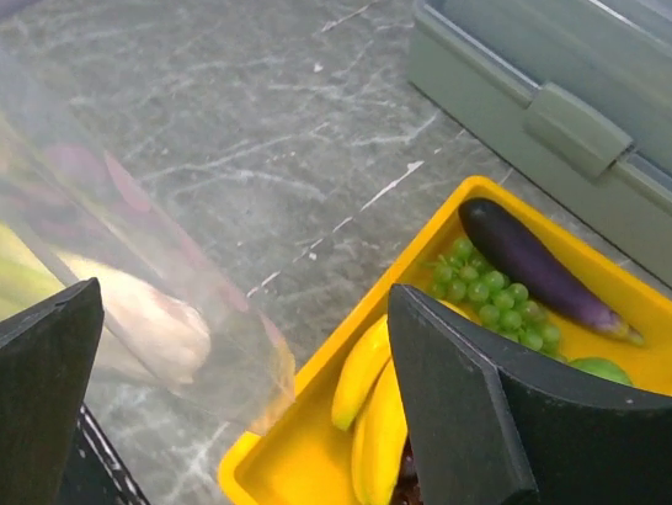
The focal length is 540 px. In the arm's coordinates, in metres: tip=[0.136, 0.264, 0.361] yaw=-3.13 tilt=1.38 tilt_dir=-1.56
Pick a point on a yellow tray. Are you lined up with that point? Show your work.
Yellow tray: pixel (287, 466)
Where the gripper would land if lowered vertically: (258, 439)
Offset right in the image ~ 0.023 m
Offset up in the image ~ -0.013 m
Image right, in the arm's axes = (cos(yaw), sin(yaw)) = (cos(-3.13), sin(-3.13)) = (-1.000, -0.012)
Image up, in the arm's axes = (-sin(yaw), cos(yaw)) = (0.012, -1.000)
Move = offset right * image right + offset up * image up = 0.023 * (-1.000, -0.012) + (-0.013) * (0.012, -1.000) = (-0.023, 0.013) m
New position = tip + move = (0.136, 0.264) + (-0.023, 0.013) = (0.113, 0.277) m
Length of the move = sqrt((-0.023)**2 + 0.013**2) = 0.026 m
Lined up (within 0.02 m)? 0.026 >= 0.02, so no
